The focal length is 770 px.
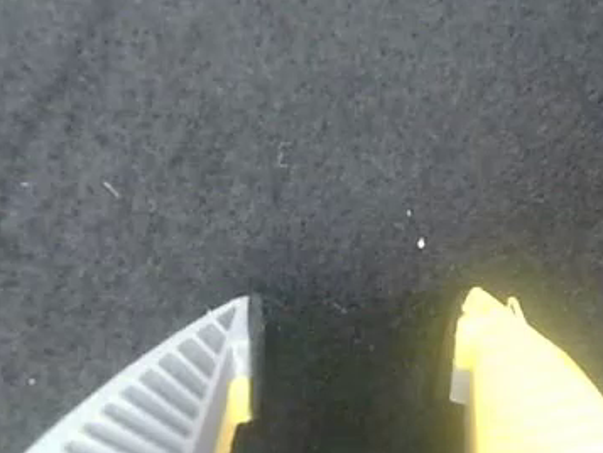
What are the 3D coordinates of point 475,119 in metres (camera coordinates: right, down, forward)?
(0.031, -0.019, 0.134)

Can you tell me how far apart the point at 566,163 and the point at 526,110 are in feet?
0.039

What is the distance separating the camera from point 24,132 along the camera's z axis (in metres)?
0.138

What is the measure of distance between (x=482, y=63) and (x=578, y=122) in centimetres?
2.0

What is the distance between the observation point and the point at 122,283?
144 mm

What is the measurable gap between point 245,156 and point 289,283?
0.080 ft

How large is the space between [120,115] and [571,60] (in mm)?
80

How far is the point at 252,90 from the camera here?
13.5 cm

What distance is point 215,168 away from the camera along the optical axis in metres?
0.139

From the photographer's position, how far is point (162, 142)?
5.45 inches

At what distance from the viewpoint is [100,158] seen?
0.139 m

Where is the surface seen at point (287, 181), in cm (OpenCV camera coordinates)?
(-0.2, -0.8, 13.8)

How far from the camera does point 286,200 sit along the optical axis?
0.455 feet

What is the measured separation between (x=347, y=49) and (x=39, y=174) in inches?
2.32

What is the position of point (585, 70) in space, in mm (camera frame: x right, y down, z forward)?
(50, -28, 132)

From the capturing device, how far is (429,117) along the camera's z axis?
0.441 feet

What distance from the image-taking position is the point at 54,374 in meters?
0.146
